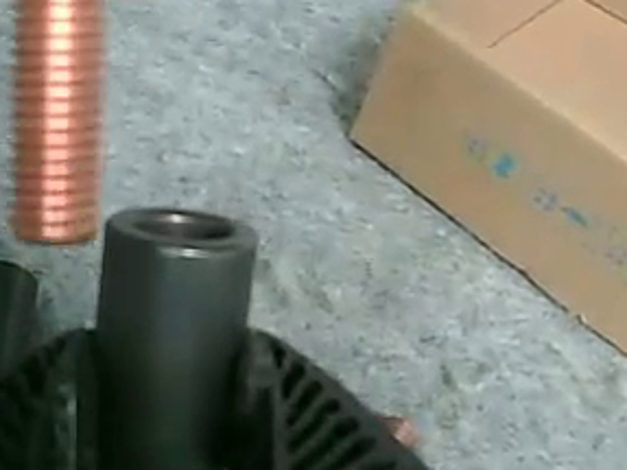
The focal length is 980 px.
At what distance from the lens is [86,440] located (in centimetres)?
11.8

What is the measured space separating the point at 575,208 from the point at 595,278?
0.020 metres

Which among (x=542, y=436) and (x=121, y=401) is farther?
(x=542, y=436)

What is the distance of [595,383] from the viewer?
10.38 inches

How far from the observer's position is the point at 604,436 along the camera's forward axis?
253 millimetres

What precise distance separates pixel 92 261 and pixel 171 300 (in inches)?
5.36

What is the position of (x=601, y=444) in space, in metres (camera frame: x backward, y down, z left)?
(-0.251, 0.050, -0.069)

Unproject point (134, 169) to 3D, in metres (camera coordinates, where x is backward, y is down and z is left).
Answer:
(-0.268, -0.018, 0.049)

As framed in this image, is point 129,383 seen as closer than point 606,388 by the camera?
Yes

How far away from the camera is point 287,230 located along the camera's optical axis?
0.884 ft

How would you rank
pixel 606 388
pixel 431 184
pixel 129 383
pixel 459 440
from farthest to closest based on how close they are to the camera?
1. pixel 431 184
2. pixel 606 388
3. pixel 459 440
4. pixel 129 383

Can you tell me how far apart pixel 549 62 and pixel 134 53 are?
0.147 m

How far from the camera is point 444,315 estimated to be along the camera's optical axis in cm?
26.5

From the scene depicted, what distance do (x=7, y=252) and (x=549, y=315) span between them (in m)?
0.144

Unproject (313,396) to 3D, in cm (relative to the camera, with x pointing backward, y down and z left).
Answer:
(-11.4, 1.8, 0.0)

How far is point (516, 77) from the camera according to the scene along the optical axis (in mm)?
253

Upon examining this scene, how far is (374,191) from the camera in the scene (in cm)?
28.9

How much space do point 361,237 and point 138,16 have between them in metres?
0.107

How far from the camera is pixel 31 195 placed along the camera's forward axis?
9.3cm

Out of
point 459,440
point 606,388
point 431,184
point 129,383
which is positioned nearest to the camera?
point 129,383

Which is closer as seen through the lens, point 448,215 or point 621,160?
point 621,160

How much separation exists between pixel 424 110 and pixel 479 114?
17mm

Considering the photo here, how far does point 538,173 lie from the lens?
0.854 feet
